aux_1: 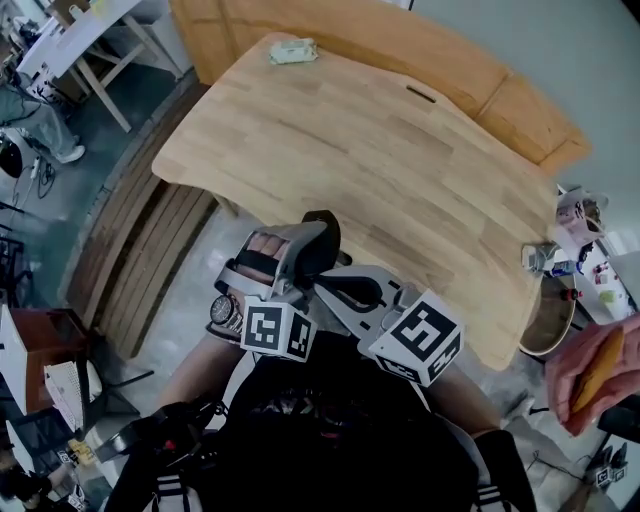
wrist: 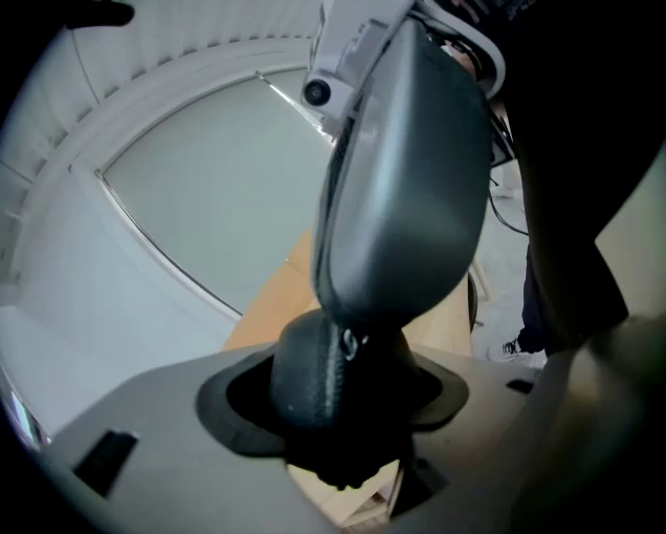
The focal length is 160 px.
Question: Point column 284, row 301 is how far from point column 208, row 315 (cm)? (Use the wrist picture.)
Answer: 40 centimeters

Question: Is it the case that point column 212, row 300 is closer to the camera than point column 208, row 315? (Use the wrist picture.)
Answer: No

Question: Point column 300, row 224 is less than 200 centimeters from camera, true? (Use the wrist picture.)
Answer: Yes

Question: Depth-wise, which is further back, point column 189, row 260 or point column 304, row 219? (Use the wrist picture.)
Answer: Point column 304, row 219

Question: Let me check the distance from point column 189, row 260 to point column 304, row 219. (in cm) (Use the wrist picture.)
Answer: 84 centimeters

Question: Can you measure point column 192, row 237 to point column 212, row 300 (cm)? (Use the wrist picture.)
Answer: 41 centimeters

